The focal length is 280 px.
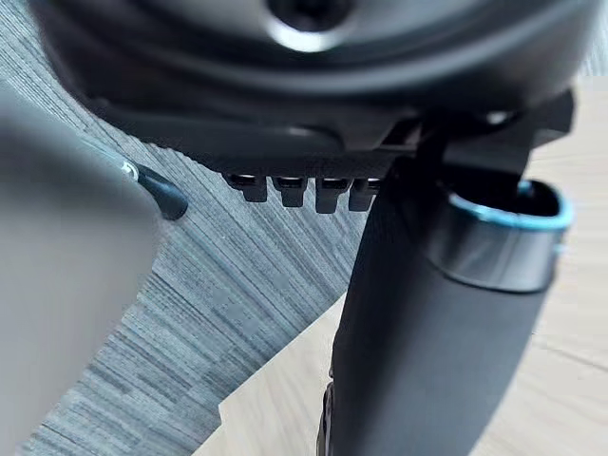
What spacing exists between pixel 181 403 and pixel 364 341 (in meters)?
0.694

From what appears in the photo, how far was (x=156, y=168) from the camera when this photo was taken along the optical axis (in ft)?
1.700

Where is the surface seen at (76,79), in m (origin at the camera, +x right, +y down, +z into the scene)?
(-0.038, -0.026, 0.044)

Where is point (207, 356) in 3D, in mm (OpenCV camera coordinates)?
(-235, 246, 610)

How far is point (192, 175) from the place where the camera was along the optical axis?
1.789 feet

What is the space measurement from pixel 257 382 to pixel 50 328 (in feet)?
2.047

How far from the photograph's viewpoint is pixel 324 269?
706 mm

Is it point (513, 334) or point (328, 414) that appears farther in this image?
point (328, 414)

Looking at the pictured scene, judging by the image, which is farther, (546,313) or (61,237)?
(546,313)

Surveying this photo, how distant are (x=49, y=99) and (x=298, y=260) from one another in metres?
0.520

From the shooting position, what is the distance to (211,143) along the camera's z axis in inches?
2.44

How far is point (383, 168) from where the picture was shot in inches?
2.77

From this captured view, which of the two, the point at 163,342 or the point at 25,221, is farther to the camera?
the point at 163,342

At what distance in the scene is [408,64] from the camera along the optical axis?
40 mm

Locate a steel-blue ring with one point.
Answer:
(503, 237)

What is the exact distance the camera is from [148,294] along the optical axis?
542mm

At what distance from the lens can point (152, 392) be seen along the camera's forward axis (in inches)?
22.54

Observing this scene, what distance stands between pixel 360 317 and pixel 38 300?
0.359 ft
